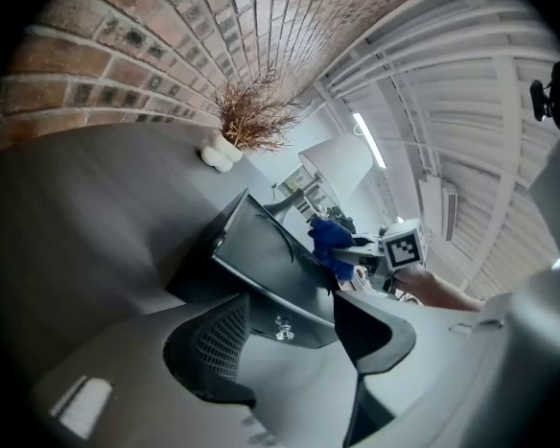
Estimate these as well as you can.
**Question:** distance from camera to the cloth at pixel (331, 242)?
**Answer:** The cloth at pixel (331, 242) sits about 313 mm away.

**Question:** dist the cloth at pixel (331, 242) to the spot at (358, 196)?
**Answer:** Around 4110 mm.

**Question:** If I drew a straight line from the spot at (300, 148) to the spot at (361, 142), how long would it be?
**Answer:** Around 3391 mm, point to point.

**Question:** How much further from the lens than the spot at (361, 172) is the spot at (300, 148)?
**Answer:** 2922 mm, approximately.

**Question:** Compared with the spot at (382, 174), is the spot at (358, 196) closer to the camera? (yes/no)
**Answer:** No.

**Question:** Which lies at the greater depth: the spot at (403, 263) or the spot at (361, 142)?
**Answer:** The spot at (361, 142) is the more distant one.

